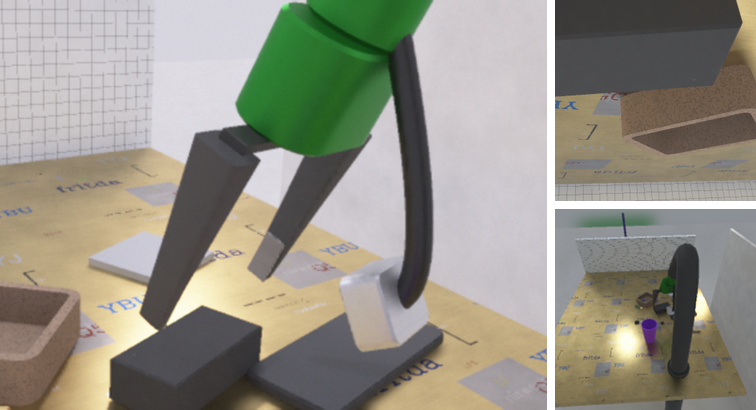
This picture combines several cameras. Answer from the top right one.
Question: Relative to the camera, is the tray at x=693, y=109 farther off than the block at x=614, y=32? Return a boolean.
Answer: True

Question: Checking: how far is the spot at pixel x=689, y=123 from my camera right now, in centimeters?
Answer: About 20.1 cm.

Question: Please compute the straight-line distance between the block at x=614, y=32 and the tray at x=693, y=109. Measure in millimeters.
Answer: It's about 105 mm.

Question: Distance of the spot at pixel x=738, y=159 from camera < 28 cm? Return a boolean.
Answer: False

